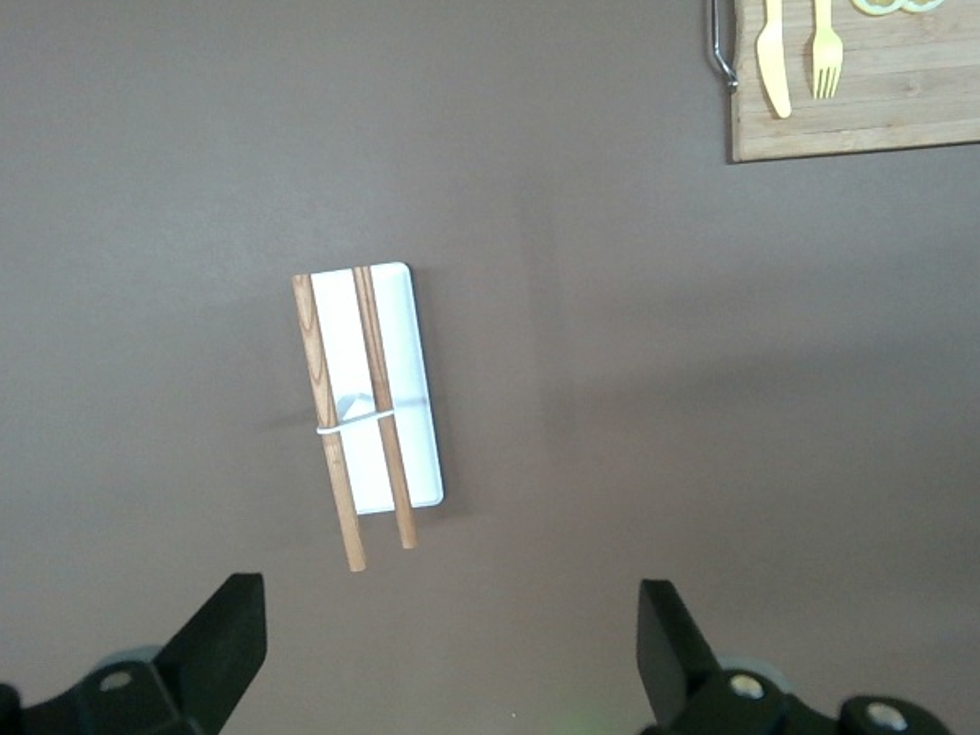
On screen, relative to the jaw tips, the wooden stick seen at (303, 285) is higher.
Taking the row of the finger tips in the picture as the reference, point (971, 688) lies below it.
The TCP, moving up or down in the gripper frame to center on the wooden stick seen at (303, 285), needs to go 10.2 cm up.
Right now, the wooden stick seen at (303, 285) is 36.0 cm from the gripper tips.
